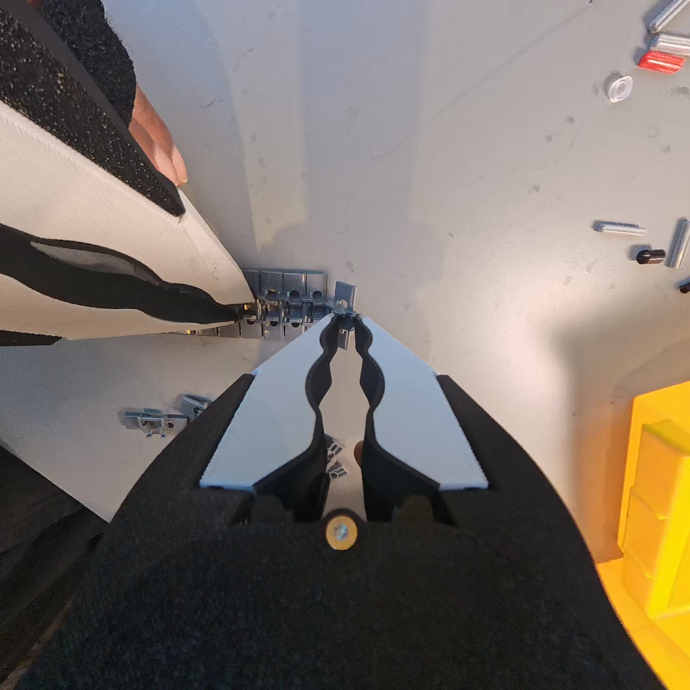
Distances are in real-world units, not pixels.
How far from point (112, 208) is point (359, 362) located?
0.132 m

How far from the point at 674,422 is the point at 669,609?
0.192 metres

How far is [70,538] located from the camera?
9.09 inches

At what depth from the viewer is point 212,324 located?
134 millimetres

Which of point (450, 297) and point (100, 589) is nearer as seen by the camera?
point (100, 589)

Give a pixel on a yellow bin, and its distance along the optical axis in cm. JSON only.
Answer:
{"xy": [664, 485], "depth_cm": 17.2}

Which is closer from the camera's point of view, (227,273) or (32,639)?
(227,273)

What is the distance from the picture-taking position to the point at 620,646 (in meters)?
0.043

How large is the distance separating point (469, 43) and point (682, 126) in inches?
4.17

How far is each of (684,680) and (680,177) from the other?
0.347m

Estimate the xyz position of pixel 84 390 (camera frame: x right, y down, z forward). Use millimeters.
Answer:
(-156, 28, 174)

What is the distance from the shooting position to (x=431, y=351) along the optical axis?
0.176m

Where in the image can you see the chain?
(291, 298)

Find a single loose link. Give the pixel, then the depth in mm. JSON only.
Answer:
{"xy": [153, 418], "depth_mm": 178}

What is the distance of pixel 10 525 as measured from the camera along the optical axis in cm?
19.1

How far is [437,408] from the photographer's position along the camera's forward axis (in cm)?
8.2

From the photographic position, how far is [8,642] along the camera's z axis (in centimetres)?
27.5

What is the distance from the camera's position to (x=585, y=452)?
0.222 meters

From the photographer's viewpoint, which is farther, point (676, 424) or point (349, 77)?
point (676, 424)

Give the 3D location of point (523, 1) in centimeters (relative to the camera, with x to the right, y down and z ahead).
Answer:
(6.8, -13.0, 11.0)
